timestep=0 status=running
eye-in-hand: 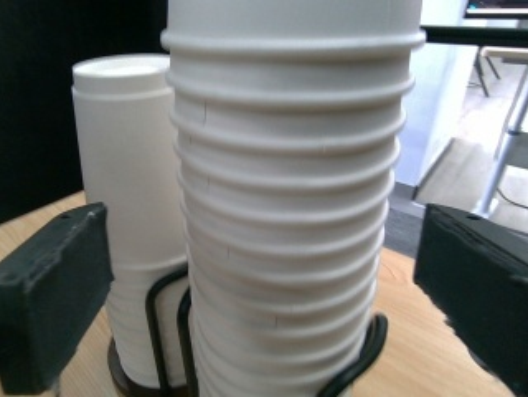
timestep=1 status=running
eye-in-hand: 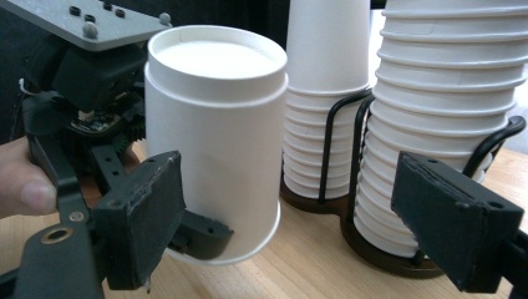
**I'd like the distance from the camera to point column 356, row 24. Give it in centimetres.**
22.4 cm.

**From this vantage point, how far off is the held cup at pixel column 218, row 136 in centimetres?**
11.0 cm.

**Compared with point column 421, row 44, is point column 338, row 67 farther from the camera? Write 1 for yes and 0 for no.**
1

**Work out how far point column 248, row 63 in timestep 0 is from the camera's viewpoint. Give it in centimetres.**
9.6 cm.

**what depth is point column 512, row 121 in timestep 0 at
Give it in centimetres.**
143.3 cm.

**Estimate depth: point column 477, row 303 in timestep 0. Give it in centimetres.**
7.8 cm.

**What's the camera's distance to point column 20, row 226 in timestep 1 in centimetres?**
30.4 cm.

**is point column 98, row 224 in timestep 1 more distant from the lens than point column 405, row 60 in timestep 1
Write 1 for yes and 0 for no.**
0

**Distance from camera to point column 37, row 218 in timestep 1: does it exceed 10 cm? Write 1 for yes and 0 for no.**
1

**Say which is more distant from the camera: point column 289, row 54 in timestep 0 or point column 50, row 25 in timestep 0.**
Point column 50, row 25 in timestep 0.

